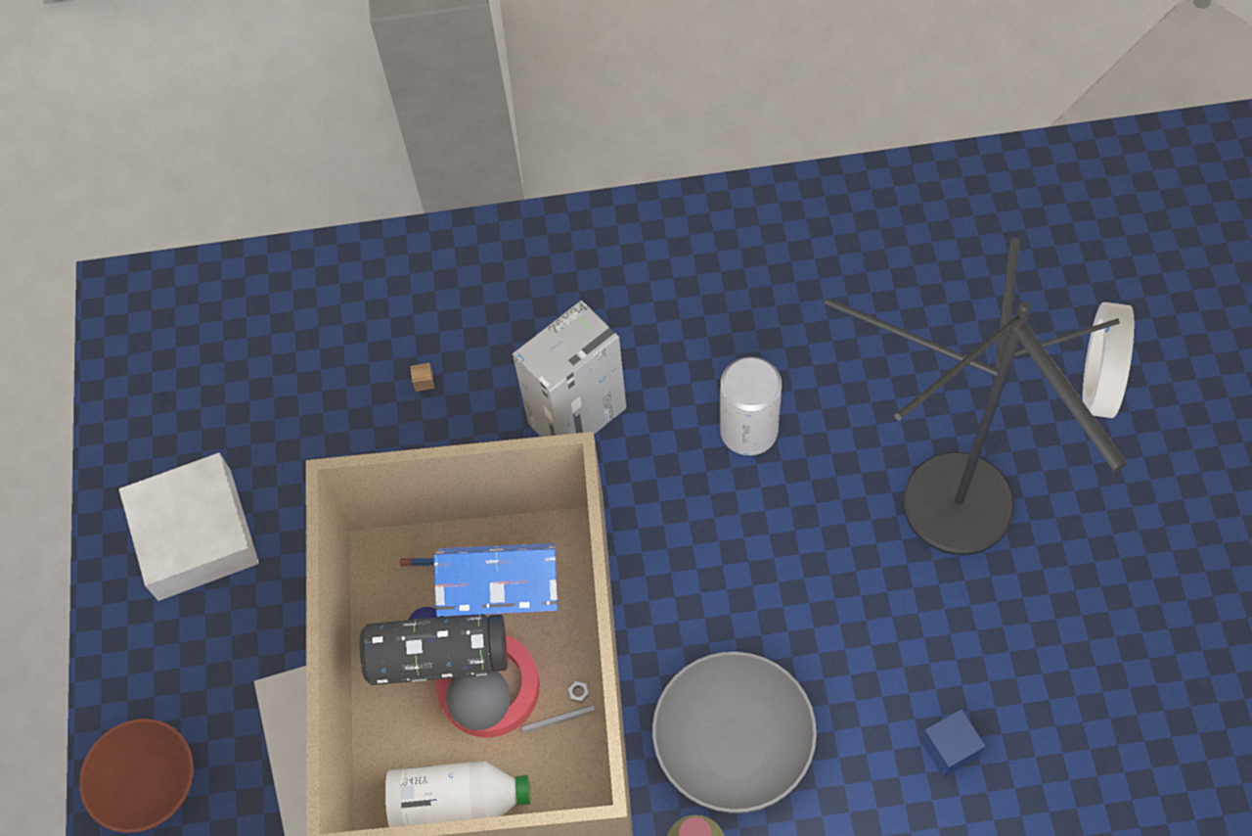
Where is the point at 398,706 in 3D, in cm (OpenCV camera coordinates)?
(-24.4, 30.9, 176.4)

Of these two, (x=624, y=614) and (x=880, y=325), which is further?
(x=624, y=614)

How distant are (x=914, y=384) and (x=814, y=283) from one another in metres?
0.18

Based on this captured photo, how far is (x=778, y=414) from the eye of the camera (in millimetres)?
1827

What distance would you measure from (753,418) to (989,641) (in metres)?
0.35

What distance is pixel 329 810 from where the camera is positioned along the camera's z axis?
62.84 inches

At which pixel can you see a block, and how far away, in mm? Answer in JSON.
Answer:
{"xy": [952, 743], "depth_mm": 1678}

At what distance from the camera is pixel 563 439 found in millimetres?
1710

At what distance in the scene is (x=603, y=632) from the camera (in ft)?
5.30

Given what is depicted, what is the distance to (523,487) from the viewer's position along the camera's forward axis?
5.889 feet

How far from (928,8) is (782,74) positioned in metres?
0.34

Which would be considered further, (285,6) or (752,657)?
(285,6)

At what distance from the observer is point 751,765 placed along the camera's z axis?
171.8 cm

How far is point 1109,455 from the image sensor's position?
4.614 feet

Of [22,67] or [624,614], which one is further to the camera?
[22,67]

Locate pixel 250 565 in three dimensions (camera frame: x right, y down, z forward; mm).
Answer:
(-420, 165, 1844)

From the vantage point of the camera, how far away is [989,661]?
176.0cm

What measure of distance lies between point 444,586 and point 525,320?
0.42 m
